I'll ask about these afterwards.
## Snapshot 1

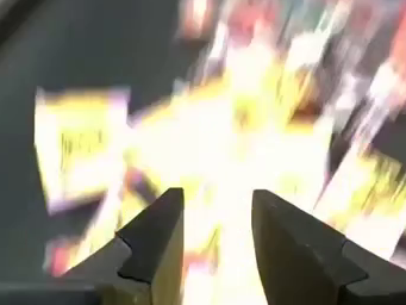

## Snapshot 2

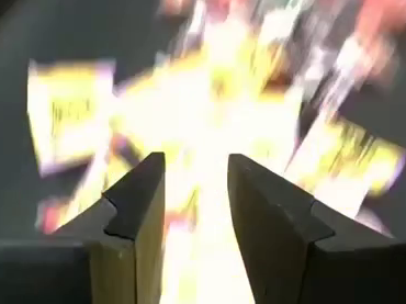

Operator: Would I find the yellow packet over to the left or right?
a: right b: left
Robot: b: left
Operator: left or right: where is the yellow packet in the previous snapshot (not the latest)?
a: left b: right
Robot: a: left
